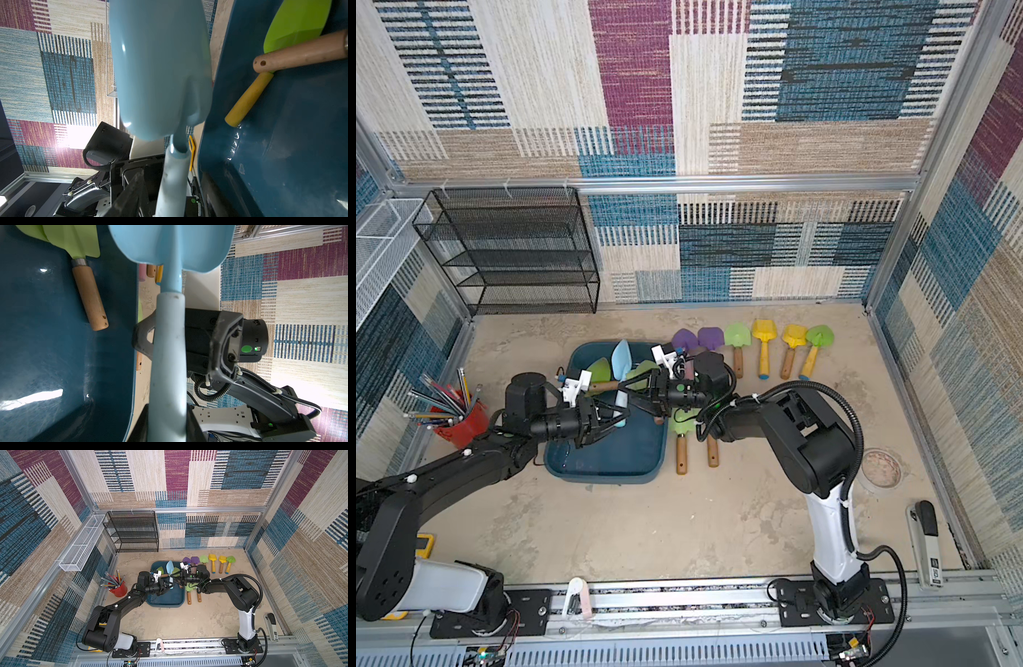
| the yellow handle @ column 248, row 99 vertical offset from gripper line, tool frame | up 0.7 cm |
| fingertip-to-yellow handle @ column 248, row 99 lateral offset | right 12.8 cm |
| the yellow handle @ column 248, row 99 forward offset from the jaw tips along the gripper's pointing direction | 12.9 cm |
